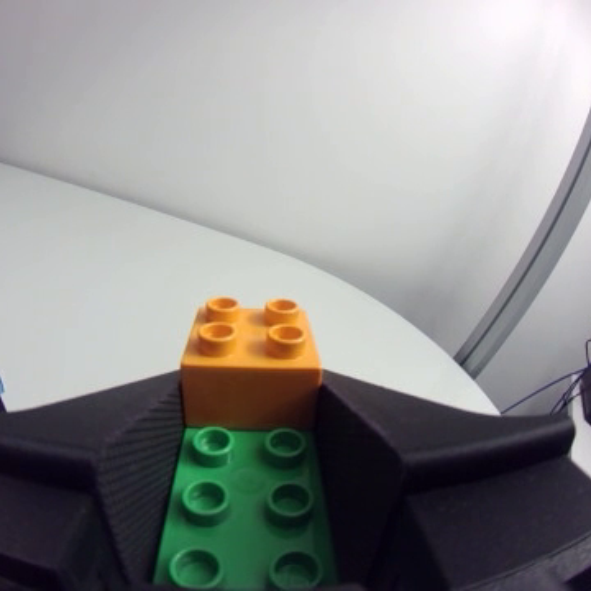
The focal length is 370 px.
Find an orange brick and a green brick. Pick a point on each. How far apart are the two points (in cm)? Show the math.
Orange brick: pixel (248, 358), depth ≈ 8.6 cm
Green brick: pixel (238, 532), depth ≈ 6.5 cm
Offset across the image ≈ 3.5 cm
Depth offset = 8.6 − 6.5 = 2.1 cm
Total distance = √(offset across the image² + depth offset²) = √(3.5² + 2.1²) = 4.1 cm
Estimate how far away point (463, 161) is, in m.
0.69
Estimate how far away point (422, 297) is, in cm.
86.3
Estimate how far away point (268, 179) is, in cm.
74.8
